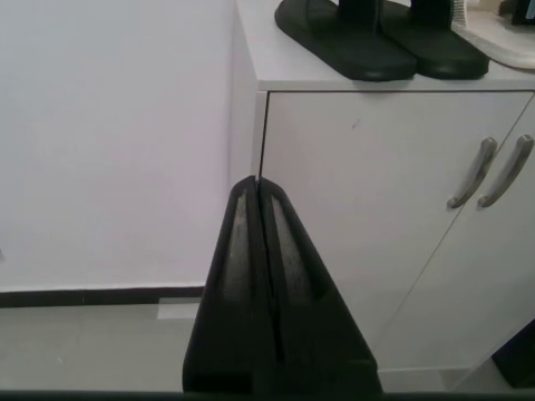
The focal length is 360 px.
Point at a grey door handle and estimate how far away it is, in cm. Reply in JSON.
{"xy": [459, 199], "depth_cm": 34.9}
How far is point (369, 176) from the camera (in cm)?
33.1
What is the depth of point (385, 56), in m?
0.272
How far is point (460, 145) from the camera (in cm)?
31.7
